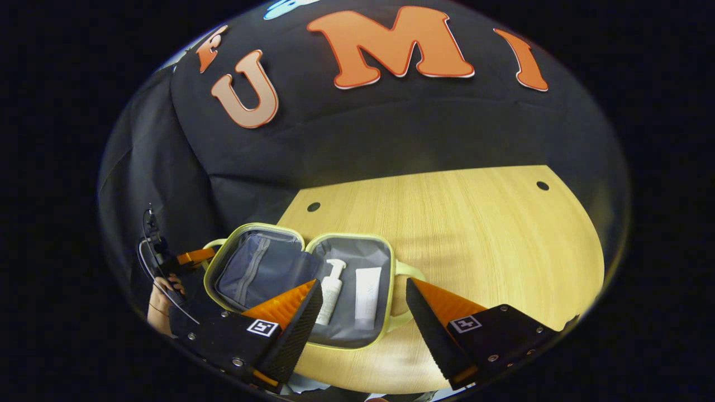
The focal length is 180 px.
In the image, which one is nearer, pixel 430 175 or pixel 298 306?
pixel 298 306

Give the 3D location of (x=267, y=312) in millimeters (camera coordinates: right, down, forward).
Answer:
(-60, 80, 87)

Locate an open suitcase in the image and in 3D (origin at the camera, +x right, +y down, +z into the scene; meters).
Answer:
[301,279], at (-0.126, 0.187, 0.359)

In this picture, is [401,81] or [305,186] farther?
[305,186]

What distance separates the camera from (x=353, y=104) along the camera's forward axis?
404 millimetres

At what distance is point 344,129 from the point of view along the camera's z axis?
0.472 m

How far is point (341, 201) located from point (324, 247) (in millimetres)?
244

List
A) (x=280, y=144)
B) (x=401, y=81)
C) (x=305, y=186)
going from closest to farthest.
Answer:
(x=401, y=81) → (x=280, y=144) → (x=305, y=186)

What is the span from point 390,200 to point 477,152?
1.148 feet

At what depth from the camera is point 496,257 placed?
30.0 cm

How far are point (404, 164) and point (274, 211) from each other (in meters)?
0.625

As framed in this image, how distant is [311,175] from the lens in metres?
0.636

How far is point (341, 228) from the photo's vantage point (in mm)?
533

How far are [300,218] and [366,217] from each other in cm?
25.5

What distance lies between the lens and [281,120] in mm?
454

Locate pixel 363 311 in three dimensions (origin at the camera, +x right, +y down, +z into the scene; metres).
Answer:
(0.011, 0.231, 0.290)

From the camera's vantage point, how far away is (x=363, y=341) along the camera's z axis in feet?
0.802

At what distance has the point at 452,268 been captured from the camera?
0.326 metres
